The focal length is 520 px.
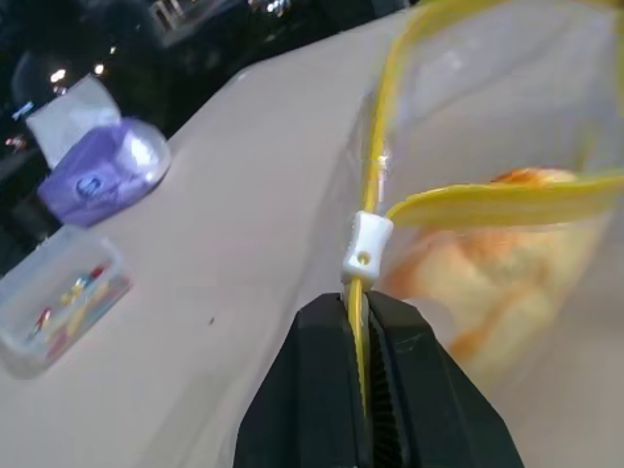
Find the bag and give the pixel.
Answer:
(512, 212)

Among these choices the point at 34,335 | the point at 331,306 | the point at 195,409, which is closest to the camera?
the point at 331,306

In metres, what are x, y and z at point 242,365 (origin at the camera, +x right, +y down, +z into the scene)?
(-0.034, 0.066, 0.258)

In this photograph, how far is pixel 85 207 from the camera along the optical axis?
0.55m

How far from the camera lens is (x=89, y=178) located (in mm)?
546

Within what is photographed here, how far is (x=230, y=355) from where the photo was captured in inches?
10.58

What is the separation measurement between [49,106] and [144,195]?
145mm

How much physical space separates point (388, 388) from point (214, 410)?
7.57 inches

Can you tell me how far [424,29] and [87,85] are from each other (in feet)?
1.66

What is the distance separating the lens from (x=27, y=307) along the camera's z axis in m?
0.45

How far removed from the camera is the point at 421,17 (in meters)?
0.13

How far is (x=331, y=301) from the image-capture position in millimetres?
90

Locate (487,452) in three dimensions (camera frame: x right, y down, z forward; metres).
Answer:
(0.021, 0.026, 0.062)

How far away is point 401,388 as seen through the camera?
6.8 centimetres

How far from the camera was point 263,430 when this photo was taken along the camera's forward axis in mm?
65

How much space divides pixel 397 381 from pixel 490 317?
9.0 centimetres

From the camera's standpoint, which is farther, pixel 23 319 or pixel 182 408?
pixel 23 319
